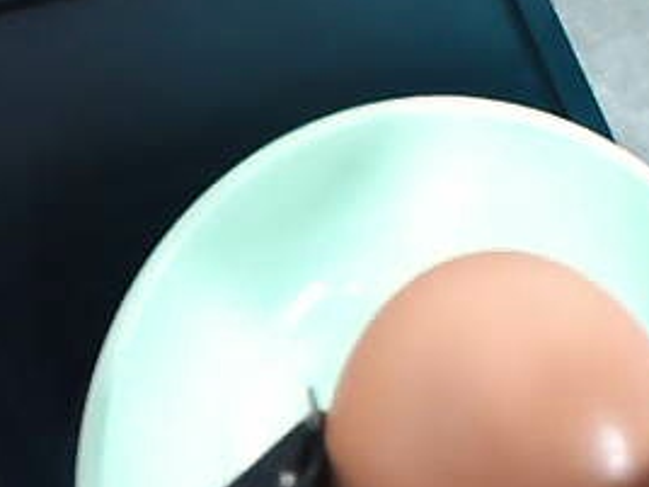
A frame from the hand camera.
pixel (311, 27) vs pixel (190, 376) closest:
pixel (190, 376)
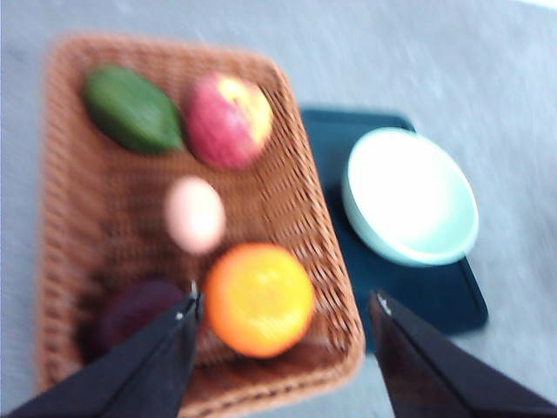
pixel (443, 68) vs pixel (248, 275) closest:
pixel (248, 275)
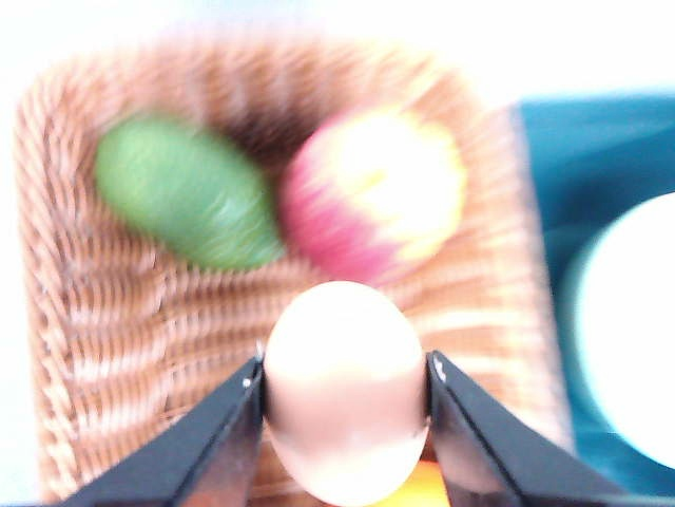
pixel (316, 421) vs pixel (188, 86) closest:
pixel (316, 421)
